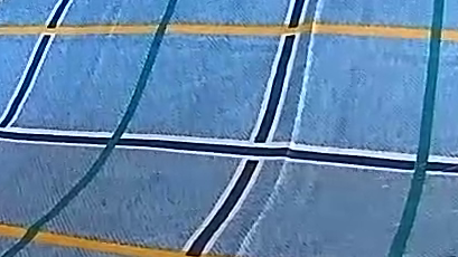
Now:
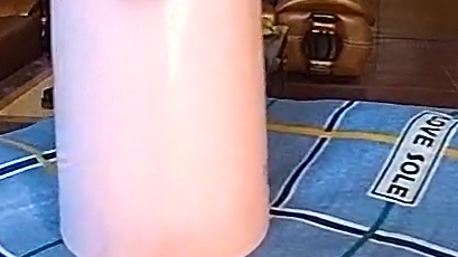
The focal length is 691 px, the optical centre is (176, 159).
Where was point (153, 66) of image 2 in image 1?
out of view
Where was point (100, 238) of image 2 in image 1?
out of view
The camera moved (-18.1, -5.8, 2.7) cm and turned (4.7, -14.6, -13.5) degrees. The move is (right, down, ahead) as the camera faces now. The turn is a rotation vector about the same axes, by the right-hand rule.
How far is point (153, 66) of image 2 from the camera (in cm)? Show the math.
Same point in image 1: out of view, so can't triangulate
Depth: about 36.5 cm
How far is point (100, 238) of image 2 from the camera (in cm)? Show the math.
Same point in image 1: out of view, so can't triangulate
Depth: about 41.2 cm
